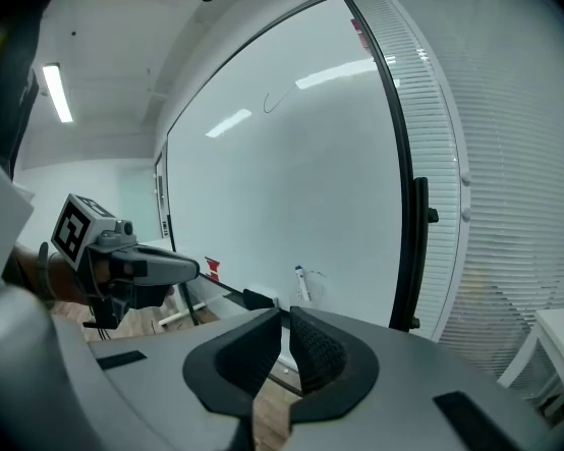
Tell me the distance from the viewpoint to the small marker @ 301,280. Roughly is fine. about 34 centimeters
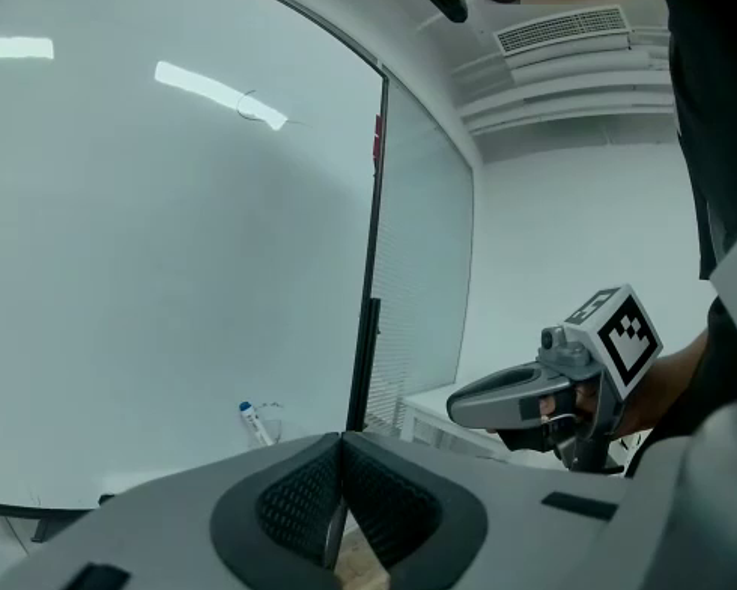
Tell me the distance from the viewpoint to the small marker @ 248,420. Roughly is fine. about 26 centimeters
